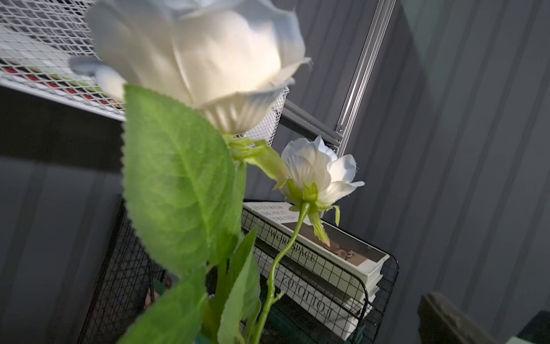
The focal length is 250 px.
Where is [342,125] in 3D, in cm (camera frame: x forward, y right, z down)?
(67.0, 18.6, -11.8)

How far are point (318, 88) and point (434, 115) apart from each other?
275mm

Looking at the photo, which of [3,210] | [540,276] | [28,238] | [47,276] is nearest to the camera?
[3,210]

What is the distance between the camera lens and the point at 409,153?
0.579m

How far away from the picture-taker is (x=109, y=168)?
348 millimetres

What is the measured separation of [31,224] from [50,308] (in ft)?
0.372

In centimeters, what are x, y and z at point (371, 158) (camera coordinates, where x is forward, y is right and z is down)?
(63.5, 25.2, -3.2)

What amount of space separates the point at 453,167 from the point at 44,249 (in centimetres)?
69.4

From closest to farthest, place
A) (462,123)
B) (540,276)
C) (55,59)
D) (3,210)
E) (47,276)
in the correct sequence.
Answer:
(55,59) < (3,210) < (47,276) < (540,276) < (462,123)

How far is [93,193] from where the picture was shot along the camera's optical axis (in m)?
0.343

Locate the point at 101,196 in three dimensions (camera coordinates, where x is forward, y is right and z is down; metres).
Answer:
(0.351, -0.224, 0.029)

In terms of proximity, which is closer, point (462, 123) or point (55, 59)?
point (55, 59)

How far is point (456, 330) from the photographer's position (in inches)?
2.80

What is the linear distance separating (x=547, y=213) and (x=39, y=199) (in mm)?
764

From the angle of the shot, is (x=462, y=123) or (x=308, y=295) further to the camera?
(x=462, y=123)

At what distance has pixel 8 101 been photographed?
26.6 centimetres

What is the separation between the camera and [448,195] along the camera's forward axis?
518 millimetres

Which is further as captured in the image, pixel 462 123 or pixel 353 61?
pixel 353 61

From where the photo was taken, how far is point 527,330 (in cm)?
12.8

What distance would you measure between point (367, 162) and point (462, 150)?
0.682 ft

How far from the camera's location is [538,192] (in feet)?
1.406

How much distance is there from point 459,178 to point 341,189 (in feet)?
1.455

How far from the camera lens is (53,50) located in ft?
0.669
